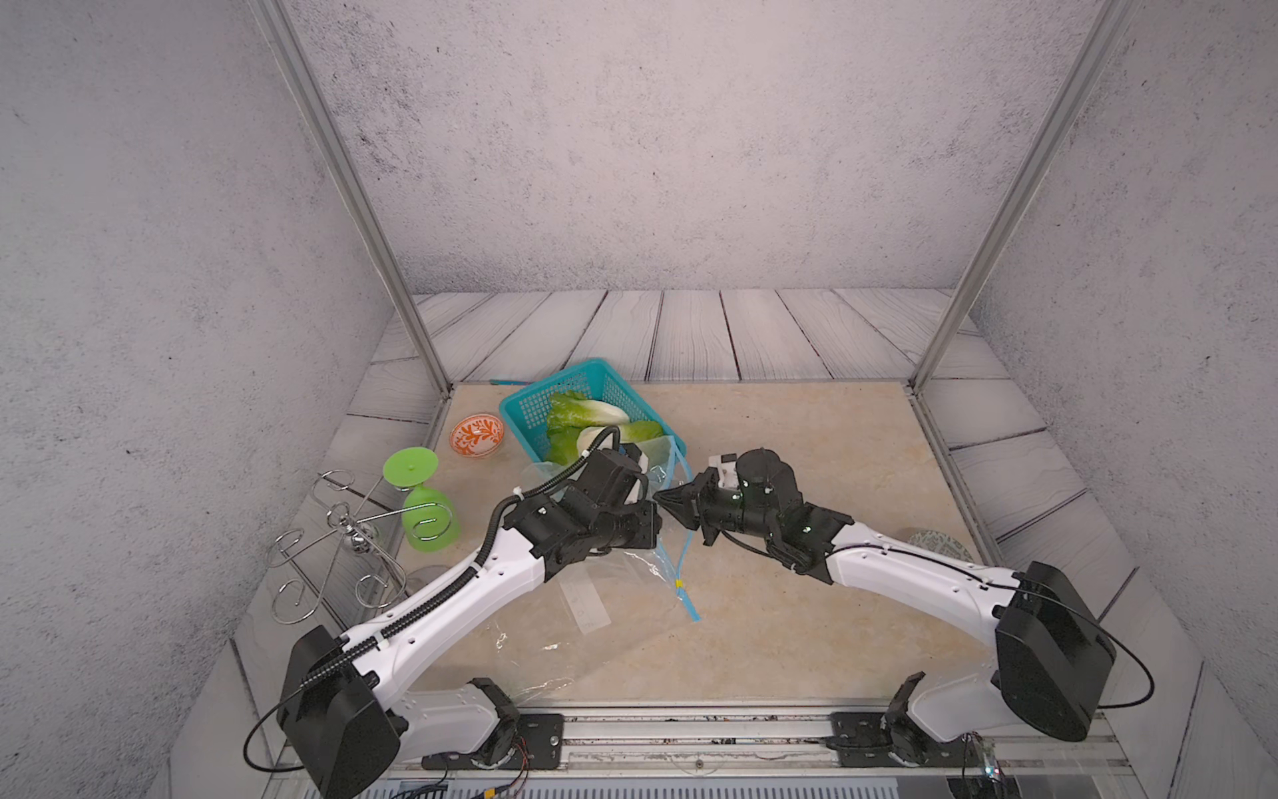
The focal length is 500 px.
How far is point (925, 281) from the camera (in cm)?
106.4
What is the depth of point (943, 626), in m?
0.858
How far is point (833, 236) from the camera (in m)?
0.989
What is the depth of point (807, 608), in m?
0.883
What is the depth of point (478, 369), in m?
1.248
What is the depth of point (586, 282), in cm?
107.0
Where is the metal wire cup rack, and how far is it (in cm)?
(357, 530), 65.0 cm
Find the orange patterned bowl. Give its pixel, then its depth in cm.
(478, 434), 111.1 cm
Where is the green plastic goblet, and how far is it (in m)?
(430, 522), 0.680 m
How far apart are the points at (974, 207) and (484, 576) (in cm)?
104.3
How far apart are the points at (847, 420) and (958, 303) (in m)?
0.335
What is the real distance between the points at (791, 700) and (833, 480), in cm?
43.8
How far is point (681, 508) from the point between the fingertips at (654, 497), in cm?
7.8
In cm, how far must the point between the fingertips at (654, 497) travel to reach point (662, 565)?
10.5
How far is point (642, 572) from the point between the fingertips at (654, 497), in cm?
11.9
